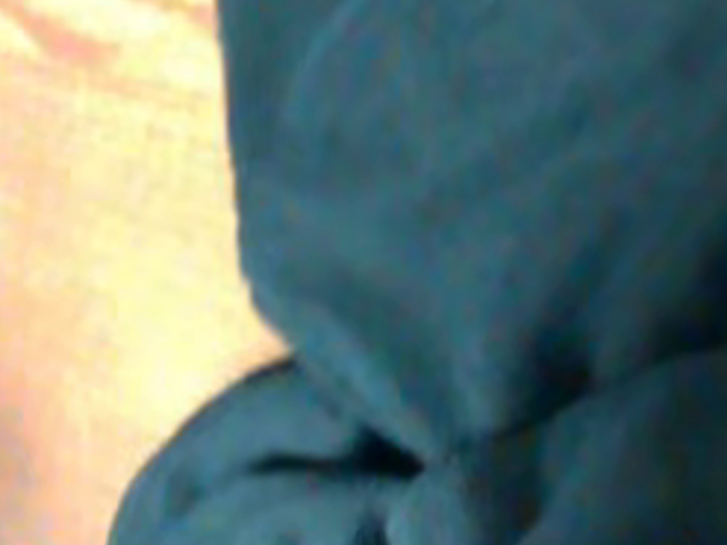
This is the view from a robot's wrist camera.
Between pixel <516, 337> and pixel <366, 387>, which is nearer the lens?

pixel <516, 337>

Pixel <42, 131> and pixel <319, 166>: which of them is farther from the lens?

pixel <42, 131>

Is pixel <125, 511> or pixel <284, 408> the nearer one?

pixel <284, 408>

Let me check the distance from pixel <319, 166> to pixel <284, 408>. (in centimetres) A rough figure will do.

5

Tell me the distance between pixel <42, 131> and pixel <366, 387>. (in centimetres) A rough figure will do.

14

